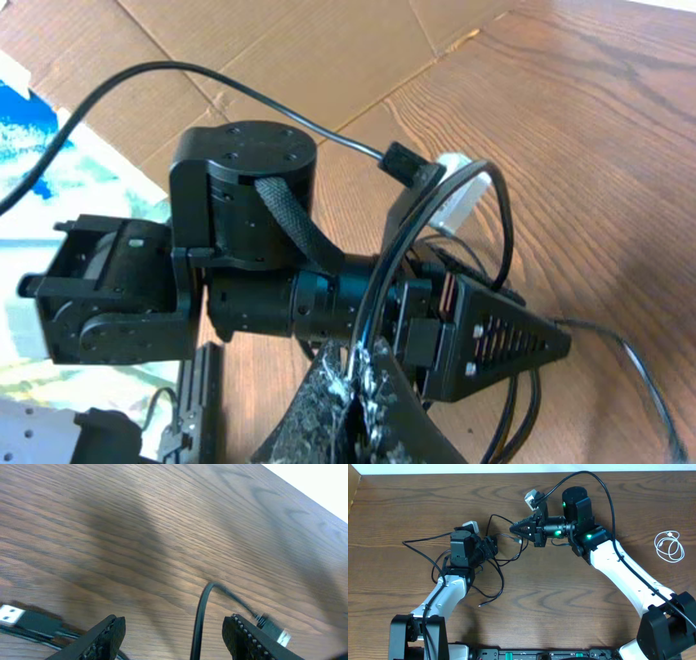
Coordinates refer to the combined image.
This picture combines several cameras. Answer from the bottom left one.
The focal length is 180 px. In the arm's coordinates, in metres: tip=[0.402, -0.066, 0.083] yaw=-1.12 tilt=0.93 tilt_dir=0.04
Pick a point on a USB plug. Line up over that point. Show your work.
USB plug: pixel (12, 613)
Where the gripper would land: (129, 626)
Error right in the picture ≈ -0.088 m
Error up in the picture ≈ 0.007 m
Picture right, in the arm's axes = (cos(yaw), sin(yaw)) = (cos(-1.12), sin(-1.12)) = (0.436, -0.900)
Picture up, in the arm's axes = (-sin(yaw), cos(yaw)) = (0.900, 0.436)
Move = error right × picture right + error up × picture up = -0.088 × (0.436, -0.900) + 0.007 × (0.900, 0.436) = (-0.032, 0.082) m
Goal = tip + move = (0.402, -0.066) + (-0.032, 0.082) = (0.370, 0.016) m
Length of the move = √((-0.032)² + 0.082²) = 0.088 m
Already lined up (within 0.02 m)? 0.088 ≥ 0.02, so no
